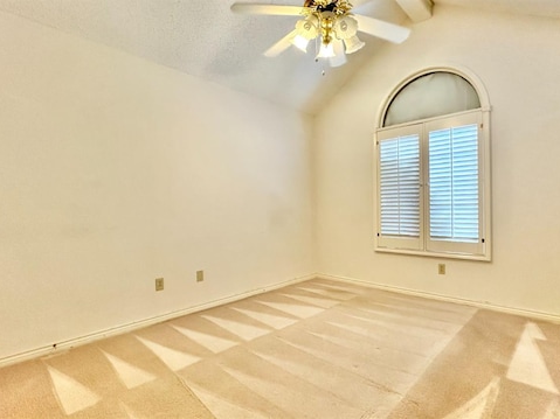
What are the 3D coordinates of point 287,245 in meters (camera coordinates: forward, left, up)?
(4.15, -0.11, -0.47)

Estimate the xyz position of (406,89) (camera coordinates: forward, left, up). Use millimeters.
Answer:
(3524, -1472, 1396)

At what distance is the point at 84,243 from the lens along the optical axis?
8.66 feet

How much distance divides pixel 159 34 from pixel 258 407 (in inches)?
112

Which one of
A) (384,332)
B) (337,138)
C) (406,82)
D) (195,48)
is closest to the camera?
(384,332)

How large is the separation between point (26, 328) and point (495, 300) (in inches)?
151

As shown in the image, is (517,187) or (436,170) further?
(436,170)

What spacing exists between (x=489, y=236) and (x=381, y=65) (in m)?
2.30

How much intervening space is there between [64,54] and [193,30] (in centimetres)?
96

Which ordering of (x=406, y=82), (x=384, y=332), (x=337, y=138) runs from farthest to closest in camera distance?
(x=337, y=138) > (x=406, y=82) > (x=384, y=332)

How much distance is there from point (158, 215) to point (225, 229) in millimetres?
722

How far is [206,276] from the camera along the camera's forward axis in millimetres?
3353

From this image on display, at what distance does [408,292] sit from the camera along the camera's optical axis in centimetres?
345

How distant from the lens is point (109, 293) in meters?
2.75

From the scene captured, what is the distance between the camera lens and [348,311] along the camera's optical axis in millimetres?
2976

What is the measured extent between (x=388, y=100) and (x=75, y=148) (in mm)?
3136

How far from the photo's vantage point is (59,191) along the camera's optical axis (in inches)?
99.5

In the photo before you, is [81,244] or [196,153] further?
[196,153]

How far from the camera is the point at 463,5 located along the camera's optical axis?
295 centimetres

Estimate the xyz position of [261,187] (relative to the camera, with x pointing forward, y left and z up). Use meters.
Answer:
(3.85, 0.21, 0.27)

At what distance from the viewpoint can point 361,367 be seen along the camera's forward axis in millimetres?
1941

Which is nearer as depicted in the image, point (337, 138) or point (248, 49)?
point (248, 49)

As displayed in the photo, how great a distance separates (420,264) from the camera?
3377 millimetres
